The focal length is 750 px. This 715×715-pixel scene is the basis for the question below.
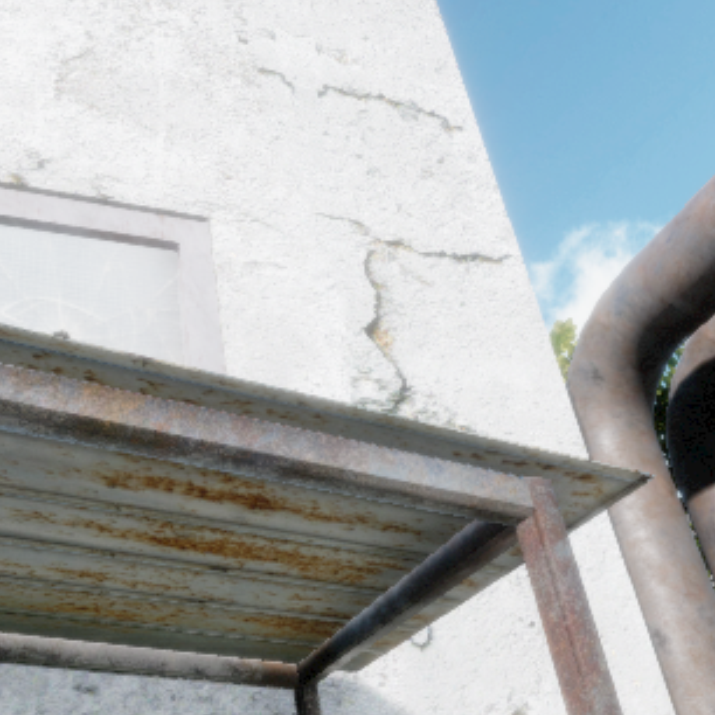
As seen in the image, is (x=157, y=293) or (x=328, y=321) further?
(x=157, y=293)

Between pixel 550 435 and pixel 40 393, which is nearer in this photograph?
pixel 40 393

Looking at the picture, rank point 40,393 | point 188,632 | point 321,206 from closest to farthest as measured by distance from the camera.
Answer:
1. point 40,393
2. point 188,632
3. point 321,206

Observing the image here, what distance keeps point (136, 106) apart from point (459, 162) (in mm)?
1910

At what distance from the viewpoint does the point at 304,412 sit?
50.2 inches

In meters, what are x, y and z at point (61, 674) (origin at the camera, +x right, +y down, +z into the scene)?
(-0.95, 1.02, 2.28)

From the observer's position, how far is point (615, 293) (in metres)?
4.72

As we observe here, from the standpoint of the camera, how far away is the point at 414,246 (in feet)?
13.8

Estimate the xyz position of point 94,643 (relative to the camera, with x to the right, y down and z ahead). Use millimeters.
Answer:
(-832, 908, 2254)

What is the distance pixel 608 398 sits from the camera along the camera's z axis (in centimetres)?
477

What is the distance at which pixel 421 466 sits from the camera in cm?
134

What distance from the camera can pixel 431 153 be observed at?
15.7 ft

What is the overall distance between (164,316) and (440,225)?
348cm

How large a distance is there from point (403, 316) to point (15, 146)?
1904 millimetres

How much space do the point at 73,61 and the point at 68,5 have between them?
0.42 metres

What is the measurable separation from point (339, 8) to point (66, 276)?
3.01 m

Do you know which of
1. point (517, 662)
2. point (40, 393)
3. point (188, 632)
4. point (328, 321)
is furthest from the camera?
point (328, 321)

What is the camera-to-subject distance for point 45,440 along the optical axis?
1340 mm

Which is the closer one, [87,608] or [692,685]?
[87,608]

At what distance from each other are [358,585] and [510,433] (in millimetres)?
1942

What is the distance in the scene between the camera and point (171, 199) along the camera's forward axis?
371 cm

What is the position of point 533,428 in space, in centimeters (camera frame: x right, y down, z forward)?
(90, 38, 376)

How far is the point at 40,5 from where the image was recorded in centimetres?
415
